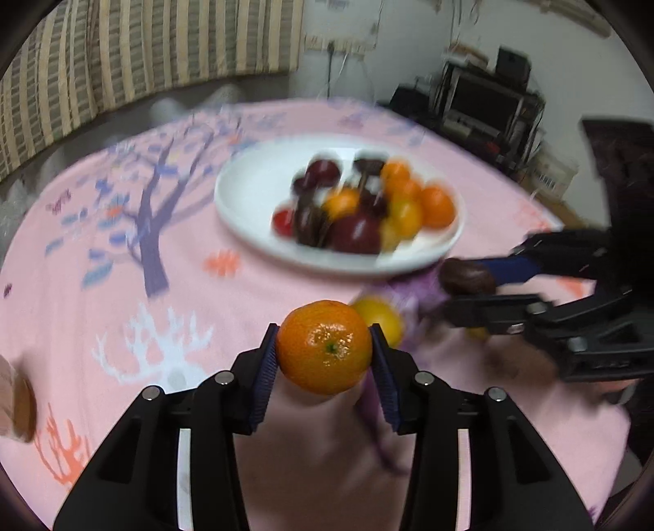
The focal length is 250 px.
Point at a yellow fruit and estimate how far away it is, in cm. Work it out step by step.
Pixel: (373, 310)
Opposite edges: (361, 297), (402, 338)
Size in the image = sqrt((402 - 361)**2 + (338 - 297)**2) = 58 px
True size ~ 3.4 cm
Distance from the camera = focal length * true size / size in the image = 250 * 3.4 / 58 = 14.7 cm
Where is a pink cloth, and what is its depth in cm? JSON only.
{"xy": [126, 295], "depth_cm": 16.0}
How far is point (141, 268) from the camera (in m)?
0.18
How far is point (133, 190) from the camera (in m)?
0.26
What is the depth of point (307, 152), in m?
0.32
